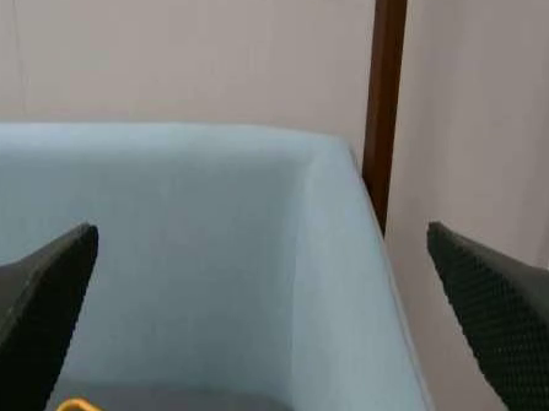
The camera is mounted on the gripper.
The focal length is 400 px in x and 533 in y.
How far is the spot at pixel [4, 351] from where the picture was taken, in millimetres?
approximately 71 mm
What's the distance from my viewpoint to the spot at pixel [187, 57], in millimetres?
approximately 819 mm
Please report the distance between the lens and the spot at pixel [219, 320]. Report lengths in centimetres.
approximately 74.9 cm
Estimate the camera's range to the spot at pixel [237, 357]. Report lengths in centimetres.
approximately 76.1 cm
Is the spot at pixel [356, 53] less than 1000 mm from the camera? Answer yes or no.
yes
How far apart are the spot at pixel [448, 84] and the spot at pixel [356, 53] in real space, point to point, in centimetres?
approximately 19.5 cm
